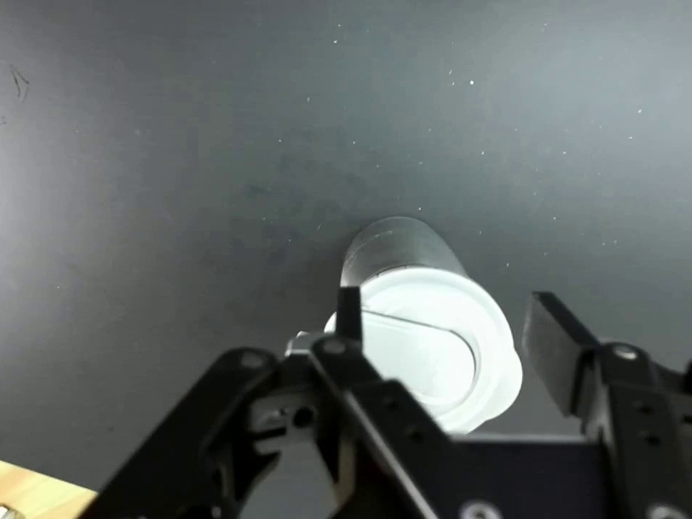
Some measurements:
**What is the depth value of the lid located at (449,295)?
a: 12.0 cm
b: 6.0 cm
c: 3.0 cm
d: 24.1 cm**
d

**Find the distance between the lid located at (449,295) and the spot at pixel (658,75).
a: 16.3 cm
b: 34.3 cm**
b

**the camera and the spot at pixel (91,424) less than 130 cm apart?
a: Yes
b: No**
a

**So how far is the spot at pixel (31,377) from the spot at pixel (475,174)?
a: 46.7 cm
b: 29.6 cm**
a

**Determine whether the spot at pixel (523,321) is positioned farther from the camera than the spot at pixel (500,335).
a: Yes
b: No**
a

